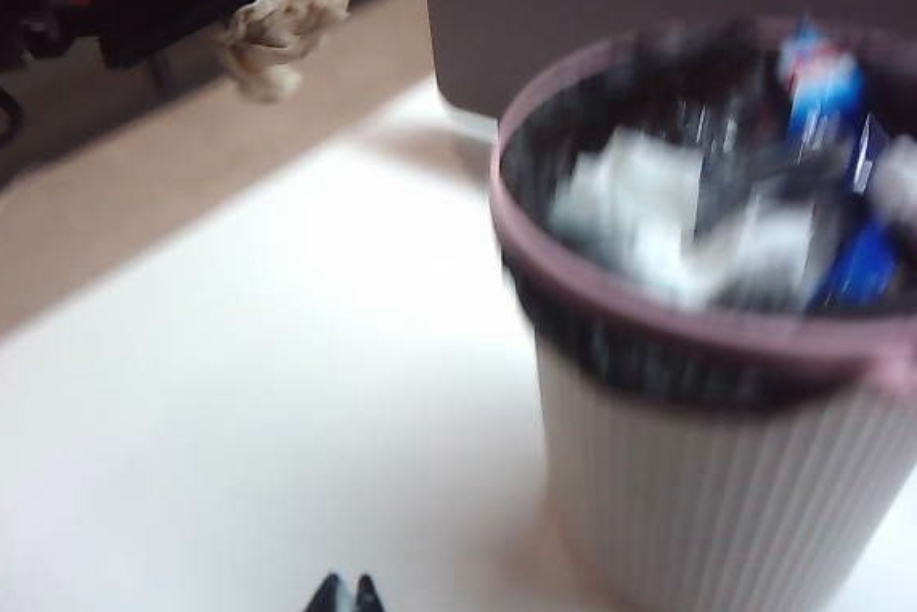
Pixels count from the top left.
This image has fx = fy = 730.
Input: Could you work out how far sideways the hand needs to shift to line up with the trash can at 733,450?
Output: right by 13.7 cm
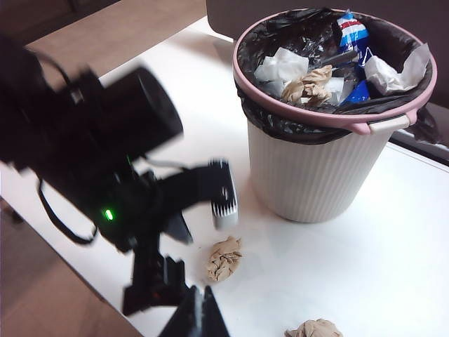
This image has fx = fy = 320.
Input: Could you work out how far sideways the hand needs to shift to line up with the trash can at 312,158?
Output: right by 10.7 cm
